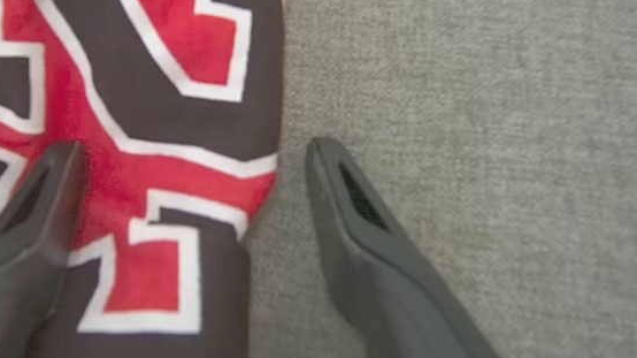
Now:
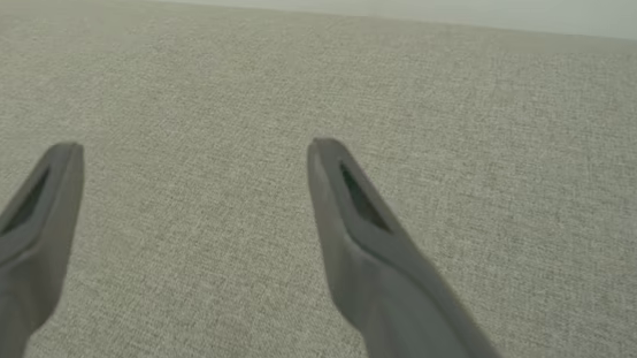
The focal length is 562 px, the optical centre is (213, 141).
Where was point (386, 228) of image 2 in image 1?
on the gripper
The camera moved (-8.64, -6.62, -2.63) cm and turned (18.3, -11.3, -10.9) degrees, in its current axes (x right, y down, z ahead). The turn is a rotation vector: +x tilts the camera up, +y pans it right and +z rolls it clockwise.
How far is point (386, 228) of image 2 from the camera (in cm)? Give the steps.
Match in image 1: it moves with the camera, so can't triangulate
Estimated depth ≈ 8.9 cm
